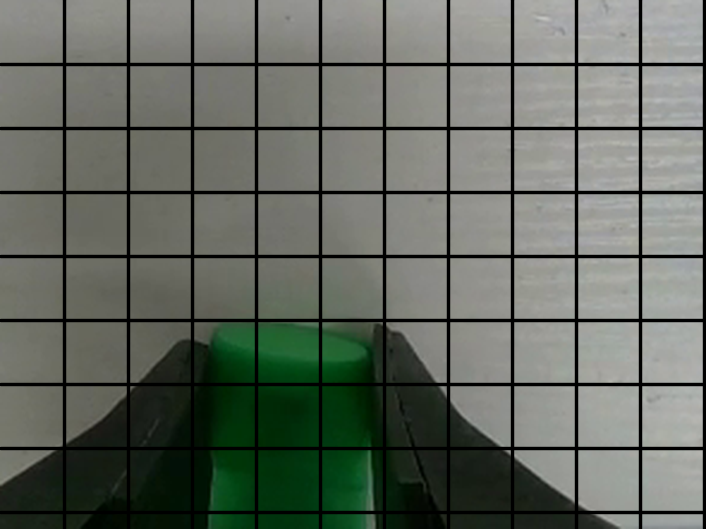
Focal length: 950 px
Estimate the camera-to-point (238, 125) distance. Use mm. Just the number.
144
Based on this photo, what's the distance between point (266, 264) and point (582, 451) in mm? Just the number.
60
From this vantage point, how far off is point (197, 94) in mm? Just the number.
143
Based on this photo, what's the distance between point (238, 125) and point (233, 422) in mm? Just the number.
45
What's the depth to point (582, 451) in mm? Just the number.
157
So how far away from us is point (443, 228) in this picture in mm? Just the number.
147
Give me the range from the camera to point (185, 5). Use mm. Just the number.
140
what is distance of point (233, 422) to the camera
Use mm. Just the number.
140
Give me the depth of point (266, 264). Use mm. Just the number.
150
